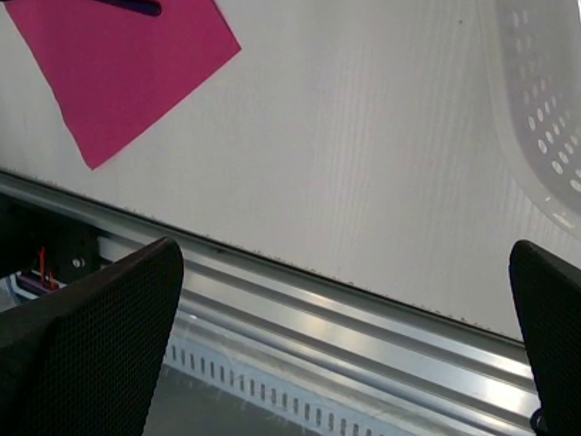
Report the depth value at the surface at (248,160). Roughly 16.6 inches.
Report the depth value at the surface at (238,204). Roughly 17.4 inches.
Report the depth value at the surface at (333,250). Roughly 16.0 inches.
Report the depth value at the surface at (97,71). Roughly 18.9 inches.
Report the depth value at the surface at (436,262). Roughly 14.3 inches.
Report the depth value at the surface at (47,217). Roughly 22.2 inches.
